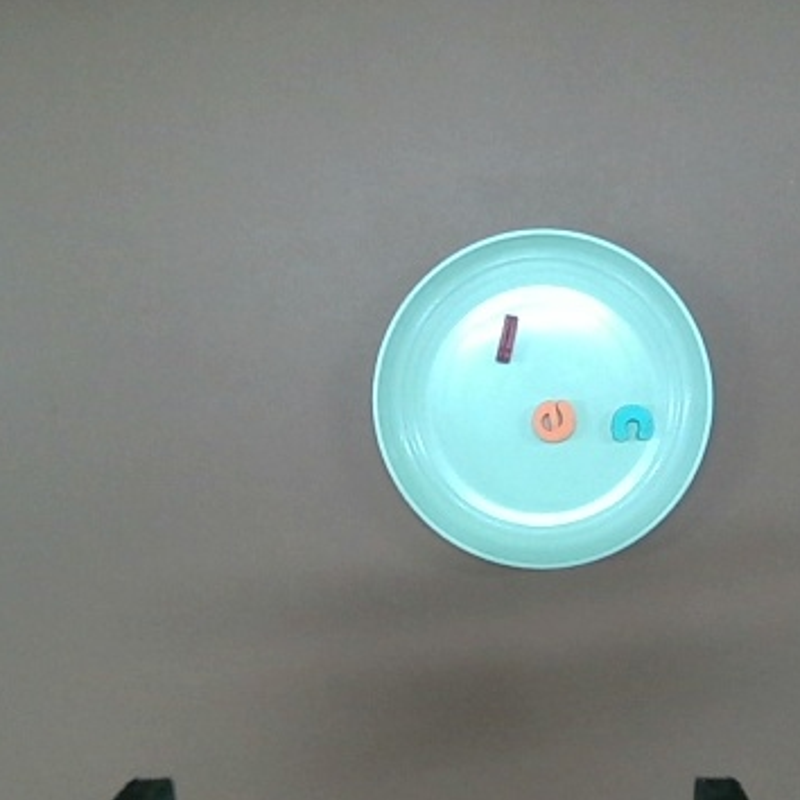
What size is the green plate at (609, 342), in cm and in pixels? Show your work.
True size ≈ 19.6 cm
Edges: (542, 231), (542, 568)
Size in the image = 568 - 231 = 337 px
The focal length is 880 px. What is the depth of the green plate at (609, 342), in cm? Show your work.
Distance from the camera = focal length · true size / size in the image = 880 · 19.6 / 337 = 51.2 cm
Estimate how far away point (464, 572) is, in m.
0.546
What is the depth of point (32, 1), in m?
0.514
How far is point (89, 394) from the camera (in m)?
0.539
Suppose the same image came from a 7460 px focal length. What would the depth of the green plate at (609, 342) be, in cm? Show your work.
Distance from the camera = focal length · true size / size in the image = 7460 · 19.6 / 337 = 433.9 cm
